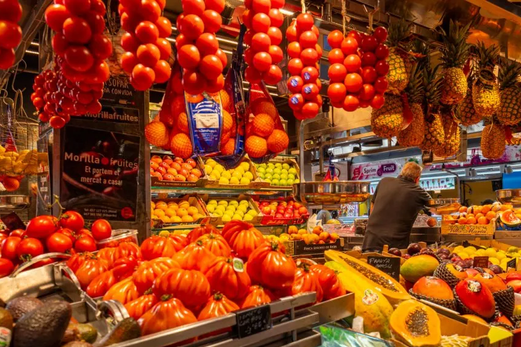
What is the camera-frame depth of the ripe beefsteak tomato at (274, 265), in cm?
142.6
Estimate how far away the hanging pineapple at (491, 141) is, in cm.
417.6
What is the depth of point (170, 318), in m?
1.12
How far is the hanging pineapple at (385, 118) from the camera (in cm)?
301.0
